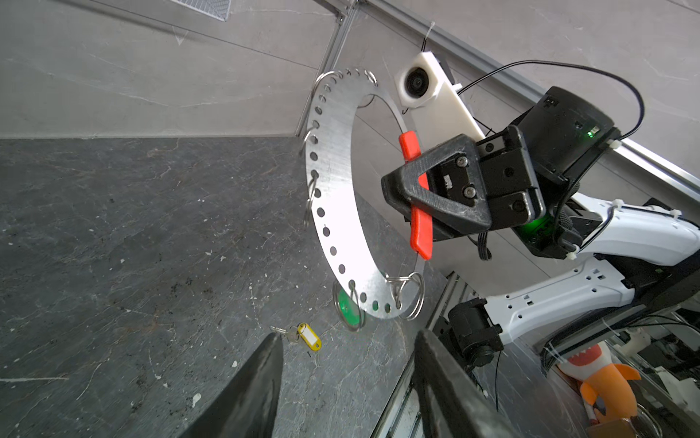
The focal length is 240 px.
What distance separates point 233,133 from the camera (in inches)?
29.73

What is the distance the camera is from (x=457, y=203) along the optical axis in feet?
0.53

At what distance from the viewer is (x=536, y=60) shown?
56.2cm

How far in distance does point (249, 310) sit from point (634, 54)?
33.43 inches

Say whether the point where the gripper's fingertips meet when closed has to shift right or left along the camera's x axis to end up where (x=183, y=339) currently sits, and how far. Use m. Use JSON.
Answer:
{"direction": "left", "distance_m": 0.222}

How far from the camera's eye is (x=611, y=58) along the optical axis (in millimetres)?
498

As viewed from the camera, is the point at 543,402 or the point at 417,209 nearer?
the point at 417,209

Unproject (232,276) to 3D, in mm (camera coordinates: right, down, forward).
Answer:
(-203, 112, 424)

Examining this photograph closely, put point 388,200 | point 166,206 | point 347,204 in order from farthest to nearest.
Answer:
1. point 166,206
2. point 388,200
3. point 347,204

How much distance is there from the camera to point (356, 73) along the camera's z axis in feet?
0.46

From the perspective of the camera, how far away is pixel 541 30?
54.8 centimetres

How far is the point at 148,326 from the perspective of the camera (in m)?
0.32

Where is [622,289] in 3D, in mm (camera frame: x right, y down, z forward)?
(399, 113, 357)

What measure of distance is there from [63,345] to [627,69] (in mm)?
990

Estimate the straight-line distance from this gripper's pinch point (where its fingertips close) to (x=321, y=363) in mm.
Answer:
350

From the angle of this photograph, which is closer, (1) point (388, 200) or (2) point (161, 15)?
(1) point (388, 200)

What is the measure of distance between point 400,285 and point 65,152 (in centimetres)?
63.3

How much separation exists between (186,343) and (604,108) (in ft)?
2.83

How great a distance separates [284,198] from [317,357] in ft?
1.21

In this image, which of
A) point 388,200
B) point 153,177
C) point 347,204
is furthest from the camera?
point 153,177

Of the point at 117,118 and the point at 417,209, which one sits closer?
the point at 417,209

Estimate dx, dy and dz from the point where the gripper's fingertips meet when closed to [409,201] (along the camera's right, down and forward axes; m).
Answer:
(0.036, -0.054, 0.049)

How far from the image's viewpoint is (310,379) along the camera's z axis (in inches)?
14.47

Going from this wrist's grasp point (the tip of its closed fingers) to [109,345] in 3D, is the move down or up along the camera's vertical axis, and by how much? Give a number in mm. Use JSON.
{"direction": "down", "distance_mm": 103}

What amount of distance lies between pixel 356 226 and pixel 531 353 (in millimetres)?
814

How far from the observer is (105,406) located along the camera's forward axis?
0.26 m

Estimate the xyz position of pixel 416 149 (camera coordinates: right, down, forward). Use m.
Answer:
(0.046, -0.037, 0.169)
